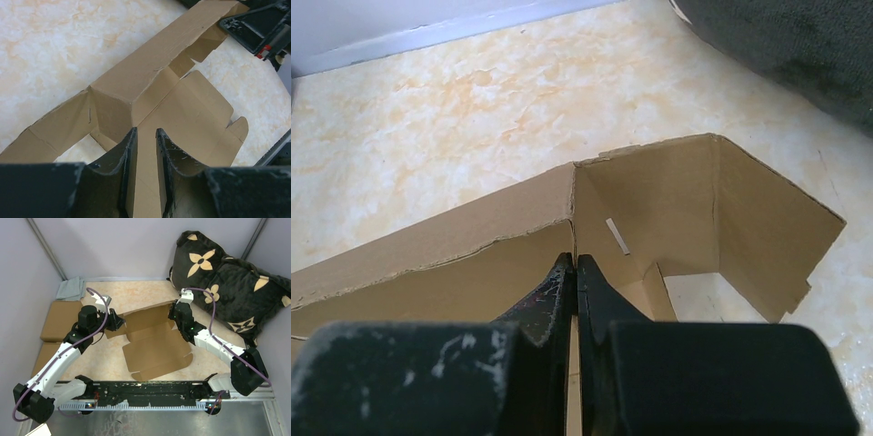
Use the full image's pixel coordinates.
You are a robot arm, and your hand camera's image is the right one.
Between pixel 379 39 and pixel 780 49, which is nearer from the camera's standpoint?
pixel 780 49

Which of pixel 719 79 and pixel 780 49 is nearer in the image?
pixel 780 49

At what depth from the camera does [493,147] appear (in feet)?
1.375

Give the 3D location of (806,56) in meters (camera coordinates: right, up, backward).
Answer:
(0.145, 0.106, -0.228)

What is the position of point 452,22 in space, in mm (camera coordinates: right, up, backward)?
(-190, 290, -516)

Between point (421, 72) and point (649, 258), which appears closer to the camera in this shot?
point (649, 258)

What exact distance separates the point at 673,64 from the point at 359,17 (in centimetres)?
47.5

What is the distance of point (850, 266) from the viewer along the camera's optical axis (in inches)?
10.77

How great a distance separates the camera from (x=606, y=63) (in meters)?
0.411

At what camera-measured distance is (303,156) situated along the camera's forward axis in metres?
0.523

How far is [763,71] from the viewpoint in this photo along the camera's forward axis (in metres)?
0.283

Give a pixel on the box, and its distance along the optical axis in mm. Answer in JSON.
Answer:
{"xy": [673, 199], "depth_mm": 224}

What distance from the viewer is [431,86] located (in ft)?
1.600

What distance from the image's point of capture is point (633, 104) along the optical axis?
381 millimetres

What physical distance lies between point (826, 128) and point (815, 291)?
147 millimetres

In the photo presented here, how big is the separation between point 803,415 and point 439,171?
0.452m

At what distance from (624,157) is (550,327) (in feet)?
0.439

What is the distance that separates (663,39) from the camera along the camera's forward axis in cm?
39.8
